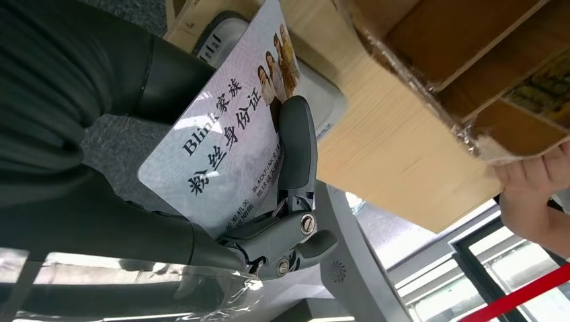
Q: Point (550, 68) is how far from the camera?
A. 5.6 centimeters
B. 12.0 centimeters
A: B
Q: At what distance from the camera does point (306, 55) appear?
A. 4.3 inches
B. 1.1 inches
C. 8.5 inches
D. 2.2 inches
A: C
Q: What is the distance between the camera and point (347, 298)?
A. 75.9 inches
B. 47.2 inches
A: B
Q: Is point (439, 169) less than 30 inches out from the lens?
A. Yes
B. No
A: A
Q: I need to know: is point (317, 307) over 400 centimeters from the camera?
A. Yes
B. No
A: B
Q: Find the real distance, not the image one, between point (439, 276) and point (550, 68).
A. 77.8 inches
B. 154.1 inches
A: B
